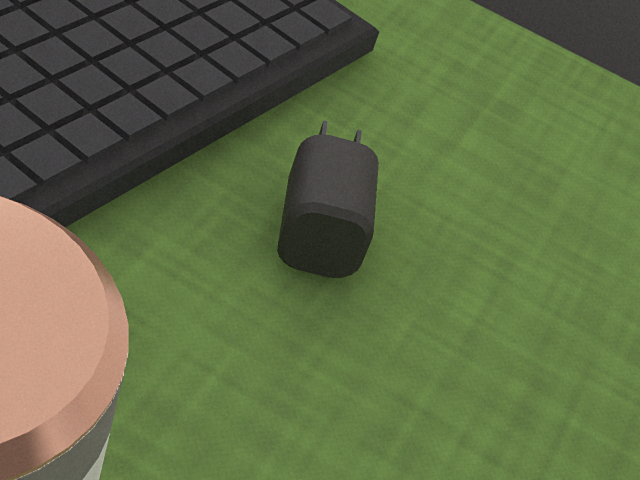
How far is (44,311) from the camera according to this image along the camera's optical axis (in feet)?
0.64

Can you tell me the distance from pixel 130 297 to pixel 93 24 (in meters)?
0.12

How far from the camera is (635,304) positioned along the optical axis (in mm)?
424

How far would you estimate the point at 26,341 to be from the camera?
7.46 inches

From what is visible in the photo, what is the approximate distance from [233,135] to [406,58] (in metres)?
0.10

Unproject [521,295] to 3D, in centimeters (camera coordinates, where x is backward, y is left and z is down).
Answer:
(-41.2, -7.2, 2.0)

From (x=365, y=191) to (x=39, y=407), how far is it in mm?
212

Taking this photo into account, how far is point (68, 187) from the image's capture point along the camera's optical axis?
14.57 inches

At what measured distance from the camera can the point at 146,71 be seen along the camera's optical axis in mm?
417

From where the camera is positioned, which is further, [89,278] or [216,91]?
[216,91]

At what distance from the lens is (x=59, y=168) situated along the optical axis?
1.216ft

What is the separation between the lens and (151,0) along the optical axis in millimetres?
449

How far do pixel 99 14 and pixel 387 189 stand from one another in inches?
5.02

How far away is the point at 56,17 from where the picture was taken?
425 millimetres

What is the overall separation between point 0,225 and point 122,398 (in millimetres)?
139

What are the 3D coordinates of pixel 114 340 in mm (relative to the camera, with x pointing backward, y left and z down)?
(-196, 35, 17)

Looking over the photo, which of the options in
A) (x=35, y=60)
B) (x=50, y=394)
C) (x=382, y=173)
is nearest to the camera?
(x=50, y=394)

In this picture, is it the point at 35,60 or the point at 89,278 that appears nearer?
the point at 89,278

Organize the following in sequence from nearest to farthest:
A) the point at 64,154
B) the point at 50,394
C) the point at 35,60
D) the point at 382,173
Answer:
1. the point at 50,394
2. the point at 64,154
3. the point at 35,60
4. the point at 382,173

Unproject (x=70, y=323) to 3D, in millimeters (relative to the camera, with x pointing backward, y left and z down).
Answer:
(-194, 42, 14)

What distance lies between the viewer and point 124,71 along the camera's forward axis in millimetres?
414

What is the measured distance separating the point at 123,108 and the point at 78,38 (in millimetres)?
40

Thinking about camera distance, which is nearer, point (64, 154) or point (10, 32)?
point (64, 154)
